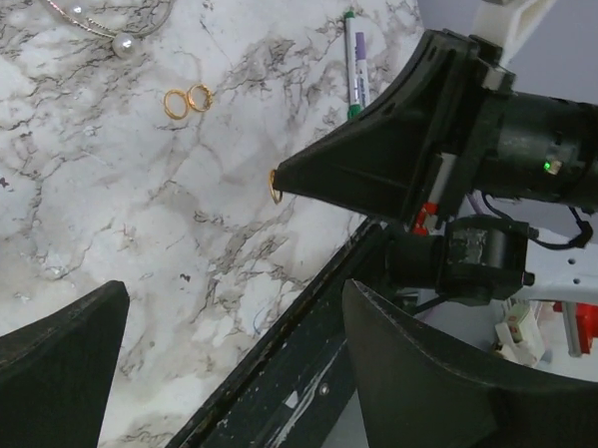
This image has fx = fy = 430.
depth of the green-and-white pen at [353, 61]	48 cm
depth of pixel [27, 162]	23 cm
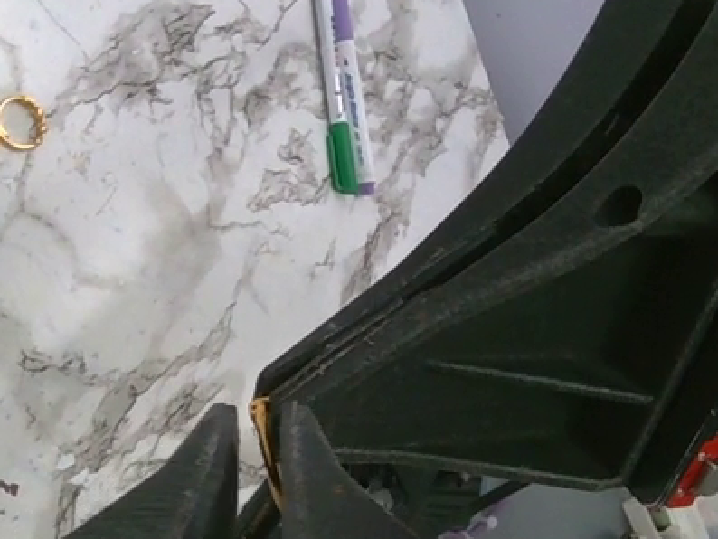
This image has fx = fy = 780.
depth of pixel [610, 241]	15 cm
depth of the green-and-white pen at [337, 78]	47 cm
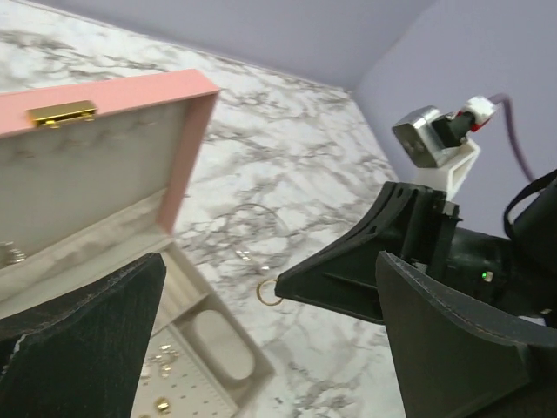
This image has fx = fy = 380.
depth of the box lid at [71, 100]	20 cm
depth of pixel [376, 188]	81 cm
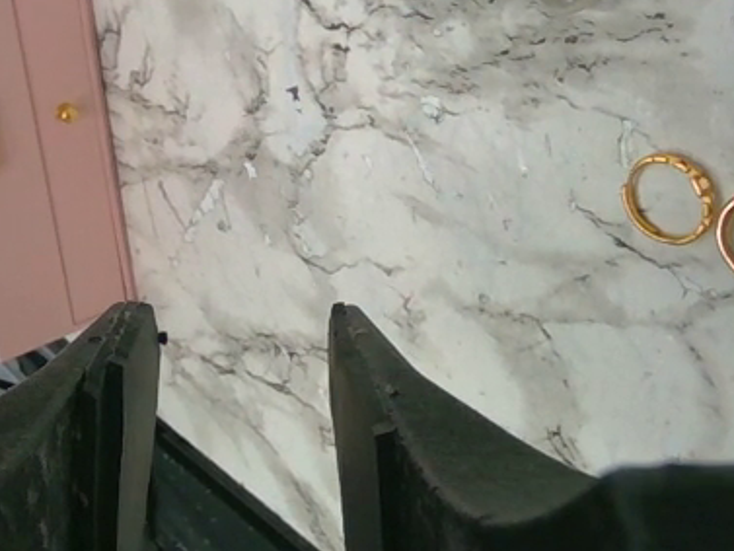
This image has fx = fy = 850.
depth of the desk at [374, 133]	26 cm
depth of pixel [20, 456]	8 cm
